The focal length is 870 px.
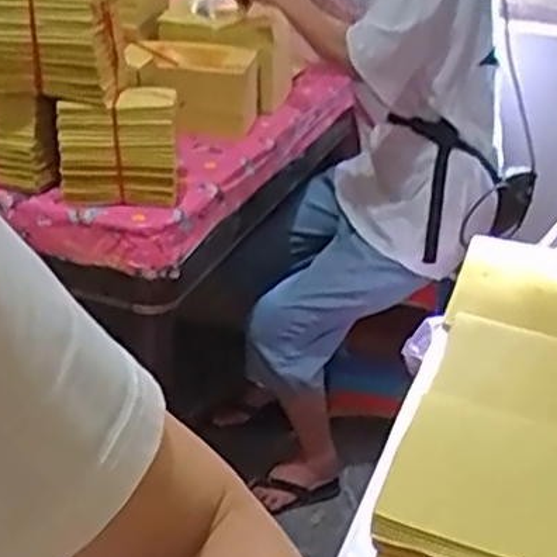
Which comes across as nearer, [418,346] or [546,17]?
[418,346]

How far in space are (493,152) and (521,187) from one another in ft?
0.38

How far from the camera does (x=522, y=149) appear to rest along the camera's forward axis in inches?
70.94

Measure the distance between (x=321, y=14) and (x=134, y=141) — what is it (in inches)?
19.57

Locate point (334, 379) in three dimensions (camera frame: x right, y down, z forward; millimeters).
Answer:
(135, 245, 2106)

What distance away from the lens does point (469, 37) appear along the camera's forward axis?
5.154 ft

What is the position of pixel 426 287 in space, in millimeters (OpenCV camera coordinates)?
(312, 21, 1848)

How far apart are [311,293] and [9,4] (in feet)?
2.64

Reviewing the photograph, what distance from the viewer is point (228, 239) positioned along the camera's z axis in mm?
1531

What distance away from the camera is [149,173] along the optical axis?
1.31m

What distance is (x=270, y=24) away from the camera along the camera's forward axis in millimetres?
1711

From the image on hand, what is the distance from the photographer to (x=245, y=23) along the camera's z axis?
1.76 metres

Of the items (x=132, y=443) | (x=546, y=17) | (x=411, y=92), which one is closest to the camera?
(x=132, y=443)

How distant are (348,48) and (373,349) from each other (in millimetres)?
734

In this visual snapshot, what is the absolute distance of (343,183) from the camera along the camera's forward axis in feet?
6.11

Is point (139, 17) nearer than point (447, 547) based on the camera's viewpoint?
No

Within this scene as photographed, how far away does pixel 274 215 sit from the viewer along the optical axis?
6.209 feet

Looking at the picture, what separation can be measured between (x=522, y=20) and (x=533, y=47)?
0.272ft

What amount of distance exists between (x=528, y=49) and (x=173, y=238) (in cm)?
109.0

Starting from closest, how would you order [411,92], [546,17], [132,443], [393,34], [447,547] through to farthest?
[132,443] < [447,547] < [393,34] < [411,92] < [546,17]

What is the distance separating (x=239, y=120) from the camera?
1662 mm

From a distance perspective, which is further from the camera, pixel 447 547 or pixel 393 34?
pixel 393 34

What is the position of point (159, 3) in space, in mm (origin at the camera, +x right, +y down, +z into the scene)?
(-238, -547, 1762)
